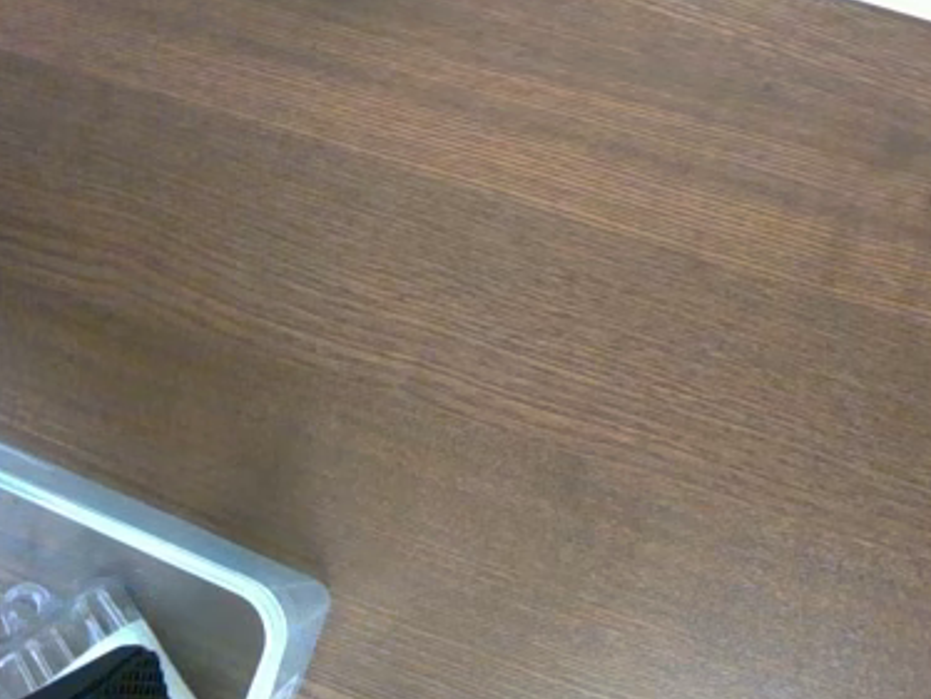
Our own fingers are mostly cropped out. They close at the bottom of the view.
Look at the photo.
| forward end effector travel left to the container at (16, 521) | 24.1 cm |
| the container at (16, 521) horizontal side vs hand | left |
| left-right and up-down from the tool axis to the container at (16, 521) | 24.9 cm left / 13.8 cm down |
